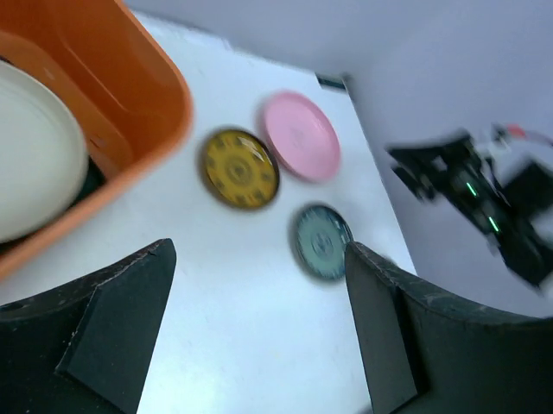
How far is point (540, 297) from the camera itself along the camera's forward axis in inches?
26.42

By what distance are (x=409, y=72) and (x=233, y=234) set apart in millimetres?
627

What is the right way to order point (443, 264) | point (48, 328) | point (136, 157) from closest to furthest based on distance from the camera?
point (48, 328)
point (136, 157)
point (443, 264)

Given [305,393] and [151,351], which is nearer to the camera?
[151,351]

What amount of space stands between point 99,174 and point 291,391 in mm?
398

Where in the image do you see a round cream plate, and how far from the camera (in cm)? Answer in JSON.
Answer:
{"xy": [34, 155], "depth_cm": 33.8}

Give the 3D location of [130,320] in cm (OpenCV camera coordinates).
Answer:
(-4.4, 3.4, 10.5)

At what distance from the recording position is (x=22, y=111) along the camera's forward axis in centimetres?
34.4

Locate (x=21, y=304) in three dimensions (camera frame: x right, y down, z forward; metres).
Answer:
(-0.059, 0.022, 0.080)

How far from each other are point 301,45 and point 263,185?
0.367 metres

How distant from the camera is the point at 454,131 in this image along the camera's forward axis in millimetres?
764

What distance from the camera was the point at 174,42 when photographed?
58.7cm

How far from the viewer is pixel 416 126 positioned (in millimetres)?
831

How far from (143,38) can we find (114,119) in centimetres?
12.7

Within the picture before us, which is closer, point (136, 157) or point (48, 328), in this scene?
point (48, 328)

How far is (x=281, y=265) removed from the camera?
56.4 centimetres

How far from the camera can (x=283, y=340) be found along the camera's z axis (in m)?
0.517

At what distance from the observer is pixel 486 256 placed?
73.6cm
